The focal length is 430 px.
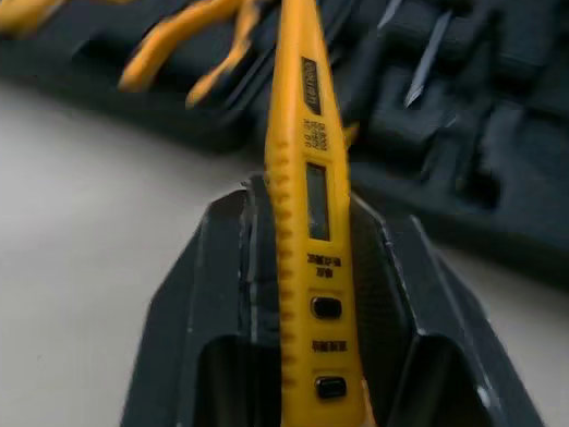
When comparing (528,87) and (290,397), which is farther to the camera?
(528,87)

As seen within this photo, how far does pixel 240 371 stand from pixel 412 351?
2.4 cm

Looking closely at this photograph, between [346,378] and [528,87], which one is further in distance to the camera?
[528,87]

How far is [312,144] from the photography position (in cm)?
9.1

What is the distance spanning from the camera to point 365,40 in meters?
0.227

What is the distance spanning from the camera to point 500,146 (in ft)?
0.642

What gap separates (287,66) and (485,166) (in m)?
0.125

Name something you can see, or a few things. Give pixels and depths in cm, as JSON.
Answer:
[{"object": "pen", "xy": [303, 209], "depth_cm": 8.1}]

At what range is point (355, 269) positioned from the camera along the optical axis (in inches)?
3.03

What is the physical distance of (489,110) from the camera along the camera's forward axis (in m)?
0.209

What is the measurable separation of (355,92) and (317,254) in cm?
14.5

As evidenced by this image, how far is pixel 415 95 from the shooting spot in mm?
207

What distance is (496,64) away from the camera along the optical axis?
8.87 inches

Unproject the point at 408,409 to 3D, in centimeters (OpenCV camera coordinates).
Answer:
(1.8, 2.9, 6.3)

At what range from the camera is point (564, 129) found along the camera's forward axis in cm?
20.2

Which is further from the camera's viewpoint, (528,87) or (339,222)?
(528,87)

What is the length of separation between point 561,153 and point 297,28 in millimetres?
150

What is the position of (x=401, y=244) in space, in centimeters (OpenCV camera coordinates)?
(1.8, 0.5, 6.8)
